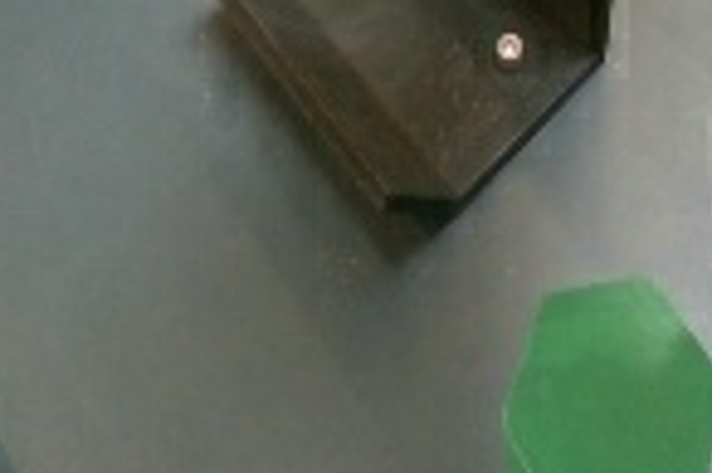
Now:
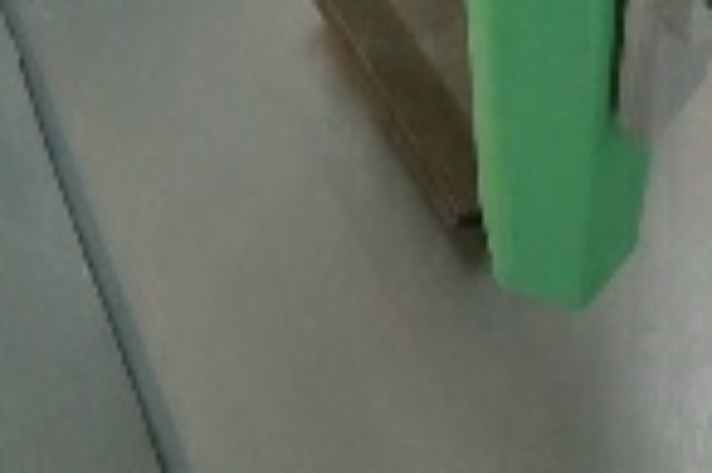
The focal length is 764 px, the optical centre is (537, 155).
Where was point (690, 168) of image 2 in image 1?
[631, 148]
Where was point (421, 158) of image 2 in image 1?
[340, 137]
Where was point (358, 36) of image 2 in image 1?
[256, 11]
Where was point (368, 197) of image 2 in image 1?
[269, 199]
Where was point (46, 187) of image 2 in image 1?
out of view
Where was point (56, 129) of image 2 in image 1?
out of view
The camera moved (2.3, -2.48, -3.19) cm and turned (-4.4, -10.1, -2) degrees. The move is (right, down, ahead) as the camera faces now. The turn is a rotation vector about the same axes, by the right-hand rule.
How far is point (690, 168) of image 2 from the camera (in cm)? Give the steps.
In image 1: (631, 148)
Lens distortion: small
Without the rotation = (631, 148) rotated by (4.4, 10.1, 2) degrees = (774, 93)
Disparity in x = 774 - 690 = 84 px
Pixels from centre = 774 - 537 = 237 px
Depth = (focal length * move right - pixels from centre * move ahead) / disparity = (764 * 2.3 - 237 * (-3.19)) / 84 = (1757.2 - (-756.03)) / 84 = 2513.23 / 84 = 29.9 cm
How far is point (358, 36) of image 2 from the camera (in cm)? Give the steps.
In image 1: (256, 11)
Lens distortion: small, but non-square pixels can throw off triangulation
Estimated depth ≈ 30.1 cm
